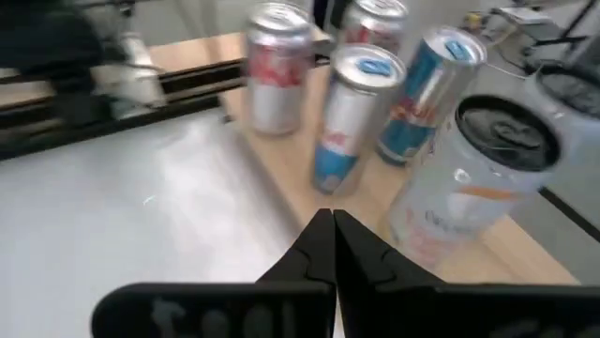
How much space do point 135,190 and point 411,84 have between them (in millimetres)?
308

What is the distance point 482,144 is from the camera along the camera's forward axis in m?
0.145

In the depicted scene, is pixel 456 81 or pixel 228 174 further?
pixel 228 174

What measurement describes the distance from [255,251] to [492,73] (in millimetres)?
2703

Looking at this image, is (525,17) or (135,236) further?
(525,17)

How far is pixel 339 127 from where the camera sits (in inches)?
9.09

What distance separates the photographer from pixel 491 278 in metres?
0.271

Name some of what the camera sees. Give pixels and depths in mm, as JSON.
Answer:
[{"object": "Coke can", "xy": [277, 80], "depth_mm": 280}, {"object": "board", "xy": [280, 154], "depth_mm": 335}, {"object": "blue-and-silver can", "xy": [349, 118], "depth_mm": 222}, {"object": "black-topped can", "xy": [473, 178], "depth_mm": 149}]

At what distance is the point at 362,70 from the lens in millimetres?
210

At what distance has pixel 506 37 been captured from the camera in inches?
107.70

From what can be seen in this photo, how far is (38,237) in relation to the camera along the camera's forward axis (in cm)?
29.5

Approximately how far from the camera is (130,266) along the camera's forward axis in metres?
0.289

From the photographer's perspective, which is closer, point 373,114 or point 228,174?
point 373,114

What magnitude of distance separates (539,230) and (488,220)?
1.685 metres

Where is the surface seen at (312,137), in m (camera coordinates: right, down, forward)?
(0.009, -0.037, 0.355)

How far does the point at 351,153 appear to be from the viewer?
0.821 ft

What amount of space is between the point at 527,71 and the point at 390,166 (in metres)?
2.800

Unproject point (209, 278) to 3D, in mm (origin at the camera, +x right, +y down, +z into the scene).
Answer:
(-90, 103, 290)
